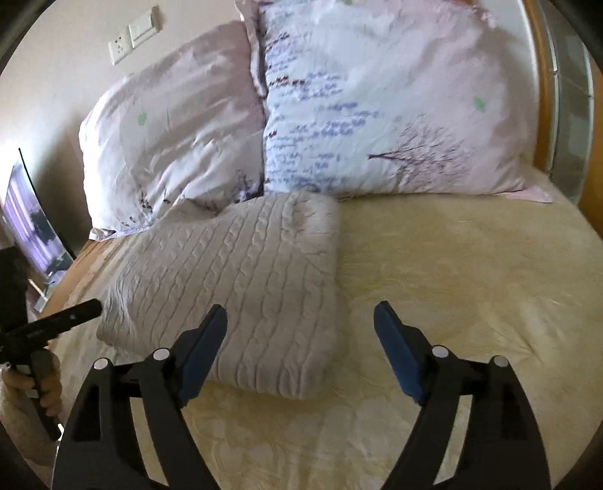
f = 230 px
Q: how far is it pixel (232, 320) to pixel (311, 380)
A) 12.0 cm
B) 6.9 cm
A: B) 6.9 cm
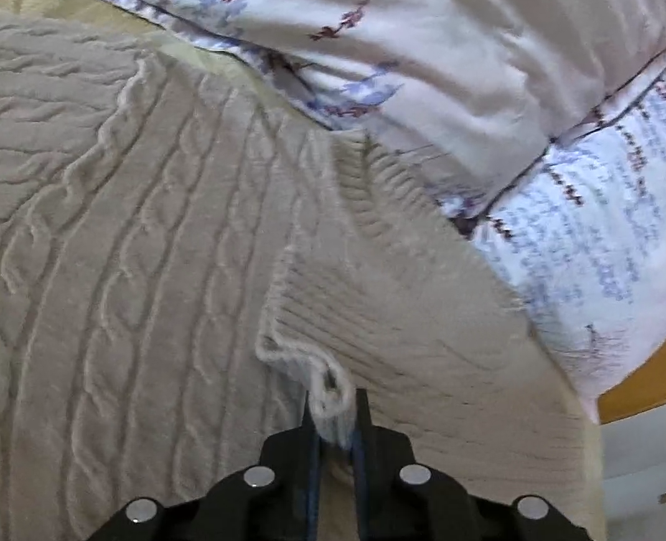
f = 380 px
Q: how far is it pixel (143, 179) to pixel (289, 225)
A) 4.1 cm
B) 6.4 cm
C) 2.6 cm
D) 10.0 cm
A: B) 6.4 cm
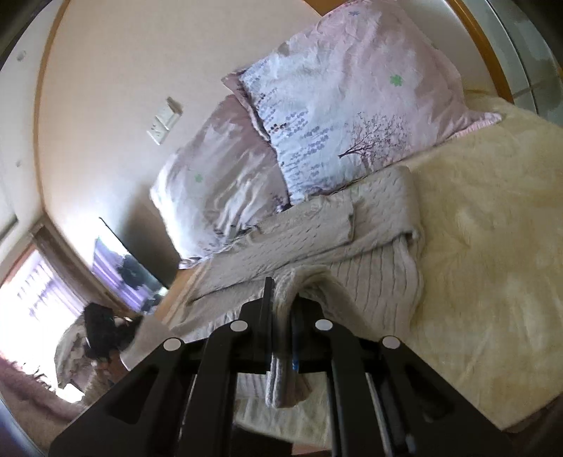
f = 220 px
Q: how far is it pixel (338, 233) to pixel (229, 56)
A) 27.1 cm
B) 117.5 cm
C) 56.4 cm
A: C) 56.4 cm
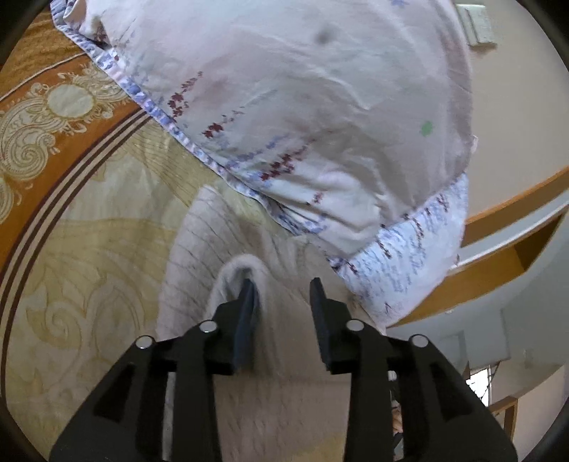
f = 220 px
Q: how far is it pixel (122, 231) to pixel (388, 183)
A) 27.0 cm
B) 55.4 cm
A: A) 27.0 cm
